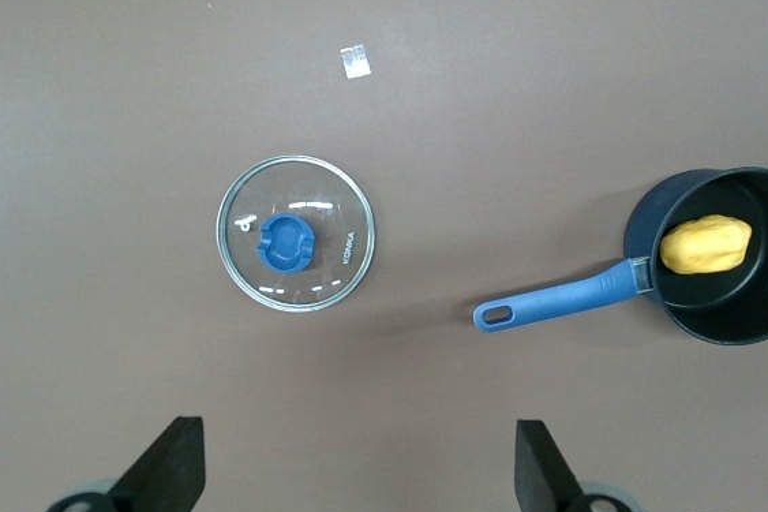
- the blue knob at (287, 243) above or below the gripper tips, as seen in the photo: above
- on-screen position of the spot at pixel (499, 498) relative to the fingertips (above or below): below
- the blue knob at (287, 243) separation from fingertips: 38 centimetres
